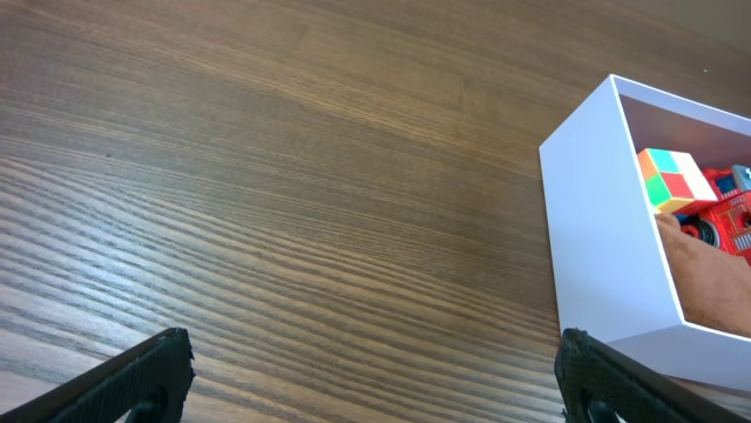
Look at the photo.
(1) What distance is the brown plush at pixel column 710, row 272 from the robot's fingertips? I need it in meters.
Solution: Something like 0.262 m.
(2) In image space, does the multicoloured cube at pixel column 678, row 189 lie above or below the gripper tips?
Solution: The multicoloured cube at pixel column 678, row 189 appears above the gripper tips in the photo.
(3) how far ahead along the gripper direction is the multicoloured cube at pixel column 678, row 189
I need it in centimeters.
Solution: 20.9 cm forward.
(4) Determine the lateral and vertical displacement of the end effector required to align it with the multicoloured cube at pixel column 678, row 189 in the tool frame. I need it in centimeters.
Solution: Shift 24.3 cm right and 4.4 cm down.
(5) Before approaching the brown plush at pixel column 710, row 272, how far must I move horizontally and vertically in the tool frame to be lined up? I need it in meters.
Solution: It's 0.216 m right and 0.069 m down in the gripper's frame.
